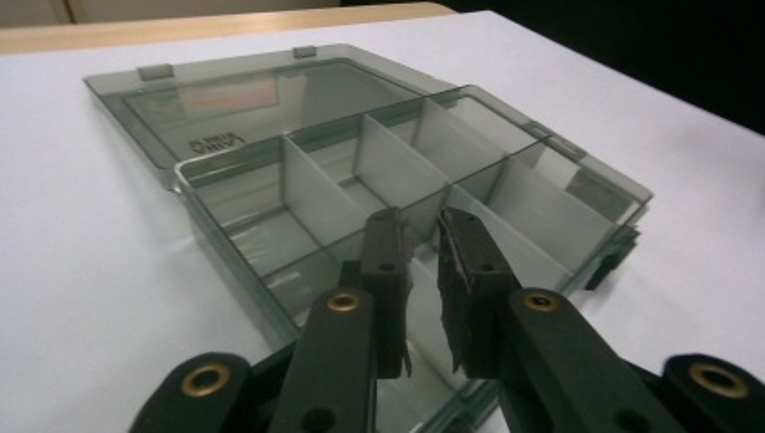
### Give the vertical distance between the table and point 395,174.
2.3 cm

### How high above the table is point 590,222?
3.5 cm

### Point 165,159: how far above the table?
1.6 cm

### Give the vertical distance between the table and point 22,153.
0.0 cm

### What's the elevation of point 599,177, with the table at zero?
3.3 cm

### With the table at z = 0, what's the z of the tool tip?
6.5 cm

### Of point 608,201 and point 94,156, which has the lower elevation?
point 94,156

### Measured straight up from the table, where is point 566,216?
3.0 cm

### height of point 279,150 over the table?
3.4 cm

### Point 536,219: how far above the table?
1.8 cm

